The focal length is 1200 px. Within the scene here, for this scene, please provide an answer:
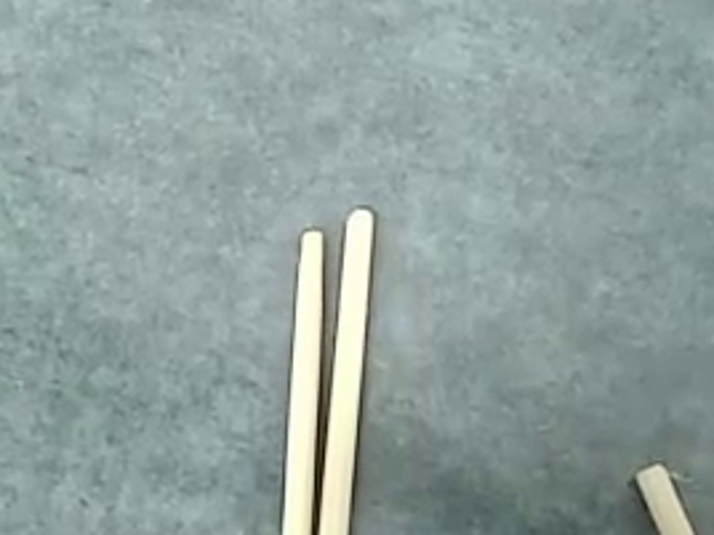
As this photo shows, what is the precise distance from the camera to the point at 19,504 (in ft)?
0.723

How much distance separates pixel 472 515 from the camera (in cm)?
23.0

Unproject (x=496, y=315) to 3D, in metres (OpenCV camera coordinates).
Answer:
(0.027, 0.010, 0.243)

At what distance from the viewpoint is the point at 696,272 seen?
251 mm

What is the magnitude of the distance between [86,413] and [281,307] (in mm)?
44

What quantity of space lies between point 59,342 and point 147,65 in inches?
2.43

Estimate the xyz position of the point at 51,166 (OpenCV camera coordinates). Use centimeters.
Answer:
(-6.2, -2.1, 24.2)

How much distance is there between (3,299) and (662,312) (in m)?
0.130

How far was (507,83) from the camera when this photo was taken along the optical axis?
25.9 centimetres

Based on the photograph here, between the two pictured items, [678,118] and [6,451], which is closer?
[6,451]

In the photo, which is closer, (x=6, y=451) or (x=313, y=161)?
(x=6, y=451)

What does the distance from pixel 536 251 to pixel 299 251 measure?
47 millimetres

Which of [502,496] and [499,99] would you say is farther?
[499,99]

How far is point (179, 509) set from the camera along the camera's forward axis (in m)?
0.224

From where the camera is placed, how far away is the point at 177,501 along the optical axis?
0.224 m

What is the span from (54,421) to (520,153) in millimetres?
109

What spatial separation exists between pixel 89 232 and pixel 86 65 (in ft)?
0.120

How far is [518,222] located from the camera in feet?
0.820

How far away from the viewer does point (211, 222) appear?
0.796ft

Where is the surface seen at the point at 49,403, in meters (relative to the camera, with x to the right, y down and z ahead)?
(-0.059, 0.026, 0.227)

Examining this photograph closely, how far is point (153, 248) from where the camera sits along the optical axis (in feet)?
0.785
